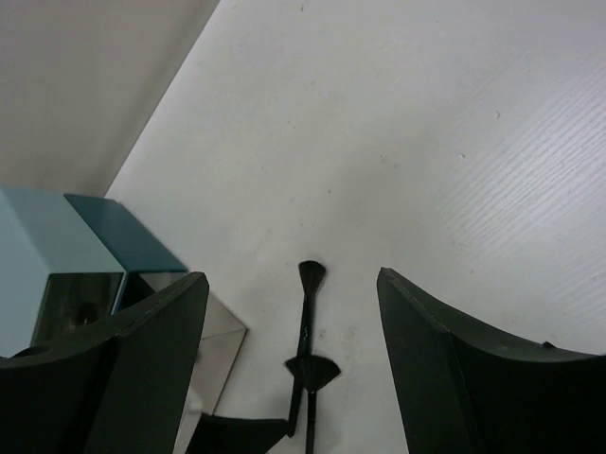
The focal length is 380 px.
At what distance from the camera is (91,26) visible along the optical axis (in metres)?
0.457

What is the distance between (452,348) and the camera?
7.4cm

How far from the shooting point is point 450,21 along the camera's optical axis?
0.992 feet

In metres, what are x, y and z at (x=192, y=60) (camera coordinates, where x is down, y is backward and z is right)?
(-0.236, -0.516, -0.156)

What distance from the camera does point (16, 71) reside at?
45.8 cm

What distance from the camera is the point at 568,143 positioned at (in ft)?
0.811

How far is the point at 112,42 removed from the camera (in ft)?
1.586

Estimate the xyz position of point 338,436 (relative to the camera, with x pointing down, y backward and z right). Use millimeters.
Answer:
(188, -337, 31)

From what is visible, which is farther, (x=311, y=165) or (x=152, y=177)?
(x=152, y=177)

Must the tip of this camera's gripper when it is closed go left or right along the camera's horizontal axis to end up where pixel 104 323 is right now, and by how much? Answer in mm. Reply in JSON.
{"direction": "left", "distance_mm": 45}

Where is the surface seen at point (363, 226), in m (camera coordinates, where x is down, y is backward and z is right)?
(-0.003, -0.337, 0.052)

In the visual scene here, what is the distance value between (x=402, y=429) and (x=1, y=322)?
47.0 cm

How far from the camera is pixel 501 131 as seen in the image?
273 millimetres

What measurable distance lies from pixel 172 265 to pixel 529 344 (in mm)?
463

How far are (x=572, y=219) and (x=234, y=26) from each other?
1.406 ft

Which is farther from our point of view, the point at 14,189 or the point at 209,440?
the point at 14,189

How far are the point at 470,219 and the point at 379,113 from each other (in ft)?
0.412

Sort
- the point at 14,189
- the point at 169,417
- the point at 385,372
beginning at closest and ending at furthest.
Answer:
the point at 169,417 → the point at 385,372 → the point at 14,189

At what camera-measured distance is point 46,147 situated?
0.555m

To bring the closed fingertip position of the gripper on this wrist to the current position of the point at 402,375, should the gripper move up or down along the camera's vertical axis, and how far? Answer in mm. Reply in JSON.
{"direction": "down", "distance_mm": 25}

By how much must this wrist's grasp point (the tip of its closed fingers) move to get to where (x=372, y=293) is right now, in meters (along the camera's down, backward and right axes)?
(0.036, -0.177, 0.064)

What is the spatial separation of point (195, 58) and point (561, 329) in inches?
20.34

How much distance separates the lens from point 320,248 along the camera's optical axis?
0.363 m

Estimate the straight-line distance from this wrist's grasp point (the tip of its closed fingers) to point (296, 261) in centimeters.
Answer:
23.1

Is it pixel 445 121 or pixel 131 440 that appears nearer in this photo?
pixel 131 440

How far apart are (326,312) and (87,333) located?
11.10 inches

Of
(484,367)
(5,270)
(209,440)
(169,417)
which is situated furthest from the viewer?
(5,270)
